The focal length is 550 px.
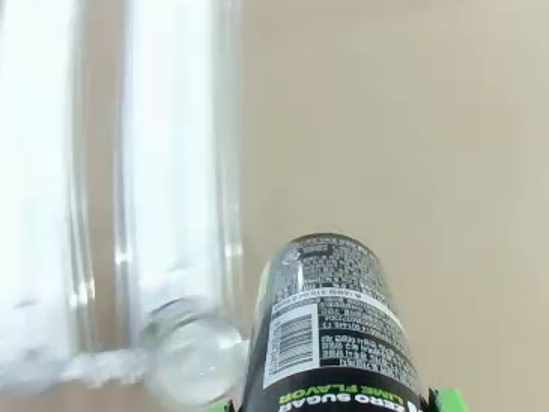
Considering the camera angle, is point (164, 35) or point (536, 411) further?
point (536, 411)

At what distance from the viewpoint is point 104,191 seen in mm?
416

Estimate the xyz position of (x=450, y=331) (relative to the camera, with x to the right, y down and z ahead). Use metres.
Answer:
(0.166, 0.117, 0.486)

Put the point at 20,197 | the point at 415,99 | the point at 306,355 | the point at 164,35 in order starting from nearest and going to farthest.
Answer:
1. the point at 306,355
2. the point at 20,197
3. the point at 164,35
4. the point at 415,99

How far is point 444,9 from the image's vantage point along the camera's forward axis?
0.516 m

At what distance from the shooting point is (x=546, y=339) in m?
0.517

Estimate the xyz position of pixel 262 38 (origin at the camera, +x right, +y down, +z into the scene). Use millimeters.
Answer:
(-12, -147, 462)

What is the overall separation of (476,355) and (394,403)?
16.80 inches

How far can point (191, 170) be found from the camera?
1.423 feet

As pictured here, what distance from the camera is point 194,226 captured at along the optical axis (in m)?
0.430

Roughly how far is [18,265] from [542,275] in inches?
19.54

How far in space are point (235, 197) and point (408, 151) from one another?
0.546 ft

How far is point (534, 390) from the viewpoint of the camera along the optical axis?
1.667 feet

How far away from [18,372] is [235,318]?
0.181 meters

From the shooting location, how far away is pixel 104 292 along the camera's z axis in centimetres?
40.8

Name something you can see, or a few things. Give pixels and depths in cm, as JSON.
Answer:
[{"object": "black can", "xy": [333, 337], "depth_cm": 13.7}, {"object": "rack", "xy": [33, 187], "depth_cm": 39.9}]

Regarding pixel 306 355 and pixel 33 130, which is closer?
pixel 306 355

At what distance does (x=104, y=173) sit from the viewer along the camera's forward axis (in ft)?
1.367
